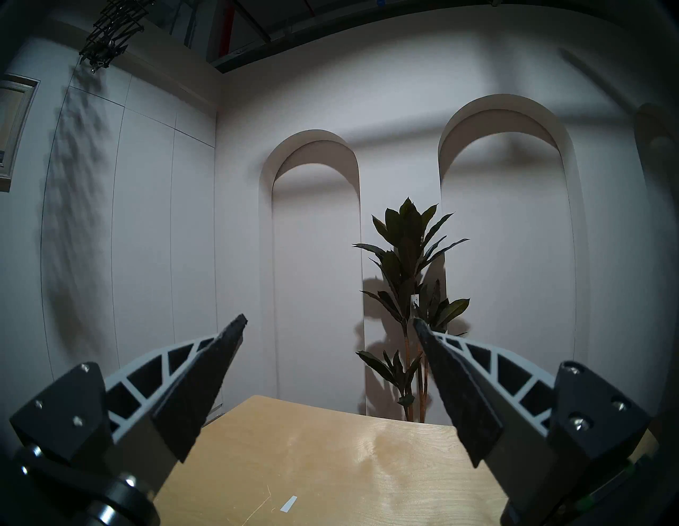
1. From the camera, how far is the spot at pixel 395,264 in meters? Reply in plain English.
Seen from the camera, the spot at pixel 395,264 lies at a depth of 1.31 m.
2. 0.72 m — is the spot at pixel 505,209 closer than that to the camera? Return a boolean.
False
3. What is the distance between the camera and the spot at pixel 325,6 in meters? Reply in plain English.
The z-distance from the camera to the spot at pixel 325,6 is 2.93 m.
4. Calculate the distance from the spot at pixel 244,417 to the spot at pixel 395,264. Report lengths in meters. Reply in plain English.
The actual distance between the spot at pixel 244,417 and the spot at pixel 395,264 is close to 0.94 m.
